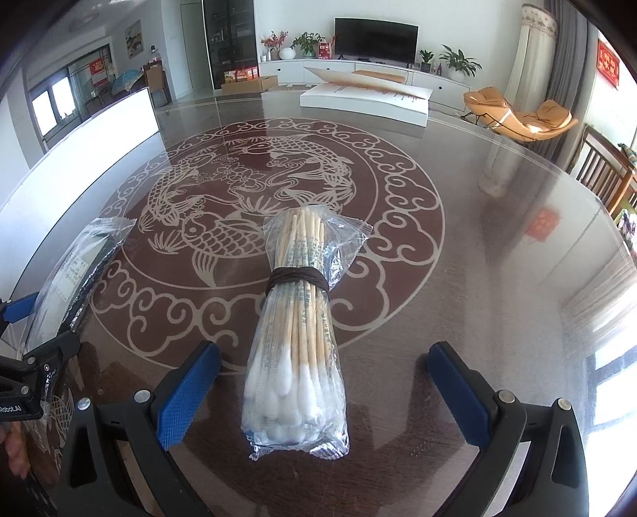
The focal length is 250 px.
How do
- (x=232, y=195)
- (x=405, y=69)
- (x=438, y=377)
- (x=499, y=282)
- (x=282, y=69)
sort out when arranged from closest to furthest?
1. (x=438, y=377)
2. (x=499, y=282)
3. (x=232, y=195)
4. (x=405, y=69)
5. (x=282, y=69)

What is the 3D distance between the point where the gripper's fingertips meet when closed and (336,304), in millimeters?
21

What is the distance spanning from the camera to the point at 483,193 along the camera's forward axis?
0.659 feet

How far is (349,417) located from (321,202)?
0.481 feet

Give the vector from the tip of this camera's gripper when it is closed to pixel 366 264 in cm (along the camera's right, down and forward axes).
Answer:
(2.5, -4.2, 1.7)

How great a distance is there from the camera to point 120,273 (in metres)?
0.143

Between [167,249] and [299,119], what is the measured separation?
26.0 centimetres

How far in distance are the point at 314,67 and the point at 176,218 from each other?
2.892m

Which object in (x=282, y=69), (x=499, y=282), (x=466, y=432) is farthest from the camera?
(x=282, y=69)

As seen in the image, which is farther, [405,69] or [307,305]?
[405,69]

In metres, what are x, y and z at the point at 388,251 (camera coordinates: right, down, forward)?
(0.042, -0.014, 0.152)

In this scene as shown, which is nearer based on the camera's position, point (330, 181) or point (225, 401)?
point (225, 401)

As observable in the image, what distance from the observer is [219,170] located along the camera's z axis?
0.216 meters

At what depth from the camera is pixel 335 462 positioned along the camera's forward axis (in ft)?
0.276

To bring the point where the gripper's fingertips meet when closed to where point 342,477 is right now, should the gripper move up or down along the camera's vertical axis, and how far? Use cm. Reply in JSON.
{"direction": "down", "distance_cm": 5.3}

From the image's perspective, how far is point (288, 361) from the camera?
7.9 centimetres

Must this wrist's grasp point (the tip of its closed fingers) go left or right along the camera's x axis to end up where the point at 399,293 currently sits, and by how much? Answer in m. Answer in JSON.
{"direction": "right", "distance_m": 0.043}

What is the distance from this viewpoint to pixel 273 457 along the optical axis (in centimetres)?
8.5

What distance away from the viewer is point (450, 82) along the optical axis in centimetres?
164.2

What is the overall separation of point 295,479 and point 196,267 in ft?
0.446

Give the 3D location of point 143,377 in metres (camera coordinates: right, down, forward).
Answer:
(-0.101, 0.059, 0.101)

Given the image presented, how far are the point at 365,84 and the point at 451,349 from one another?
17.38 inches

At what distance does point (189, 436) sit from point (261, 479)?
4.1 cm

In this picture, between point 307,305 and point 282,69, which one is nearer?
point 307,305

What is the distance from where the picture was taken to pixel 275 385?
0.240ft

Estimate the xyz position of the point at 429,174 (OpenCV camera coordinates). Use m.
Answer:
(0.106, -0.097, 0.211)

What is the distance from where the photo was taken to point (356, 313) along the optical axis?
12.7 cm
